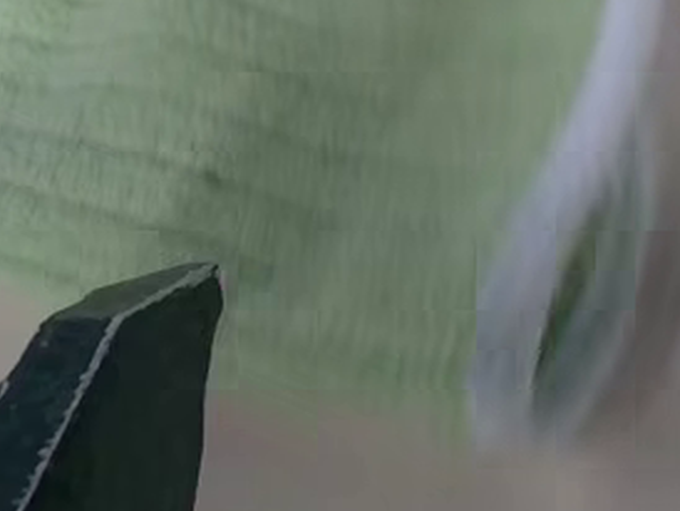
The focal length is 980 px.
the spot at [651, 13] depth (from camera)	167mm
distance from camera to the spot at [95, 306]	84mm
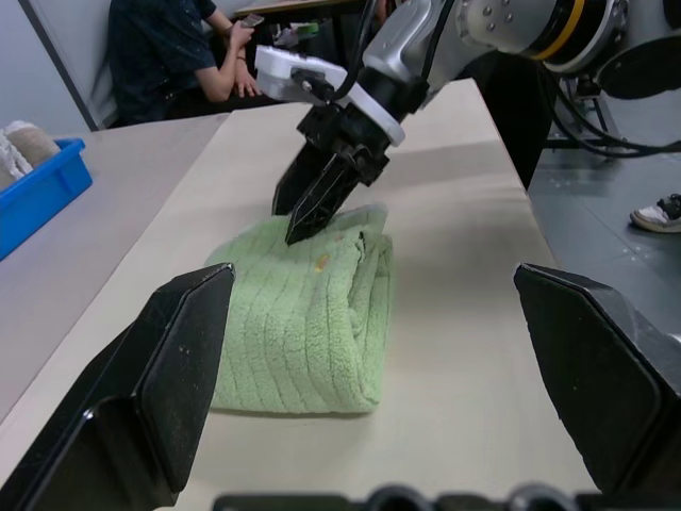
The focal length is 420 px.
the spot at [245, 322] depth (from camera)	228mm
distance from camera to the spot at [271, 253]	290mm
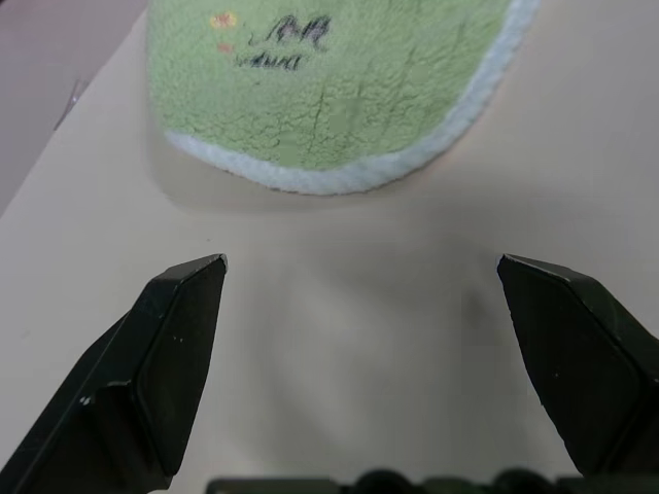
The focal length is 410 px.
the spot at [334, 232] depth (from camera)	139mm
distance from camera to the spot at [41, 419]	55mm
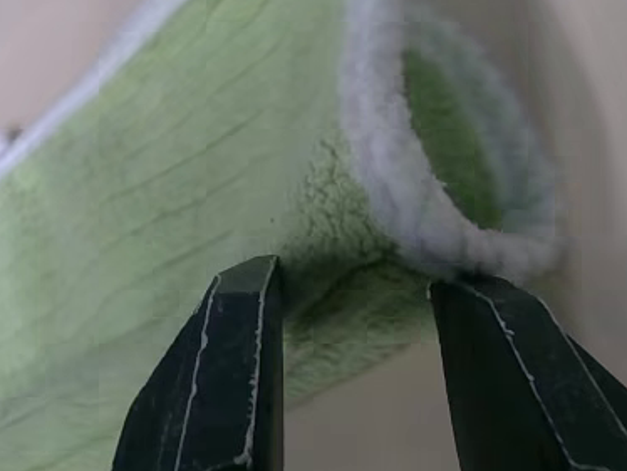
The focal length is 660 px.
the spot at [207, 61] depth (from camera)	148mm
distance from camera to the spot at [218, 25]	147mm
